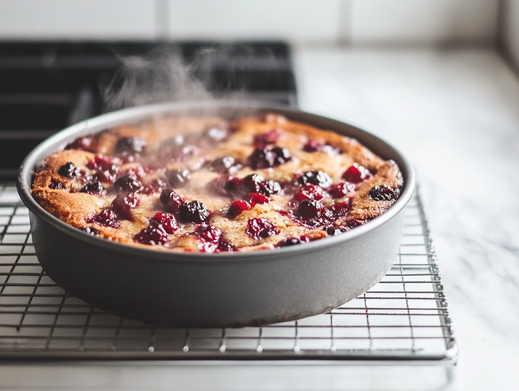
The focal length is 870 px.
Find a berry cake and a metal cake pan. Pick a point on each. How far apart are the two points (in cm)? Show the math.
Berry cake: at (216, 183), depth ≈ 58.2 cm
Metal cake pan: at (216, 272), depth ≈ 48.1 cm
Difference in the image plane ≈ 5.0 cm
Depth difference = 58.2 - 48.1 = 10.1 cm
Distance = sqrt(difference in the image plane^2 + depth difference^2) = sqrt(5.0^2 + 10.1^2) = 11.3 cm
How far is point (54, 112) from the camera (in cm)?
80.0
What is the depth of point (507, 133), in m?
0.780
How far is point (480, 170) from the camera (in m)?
0.718
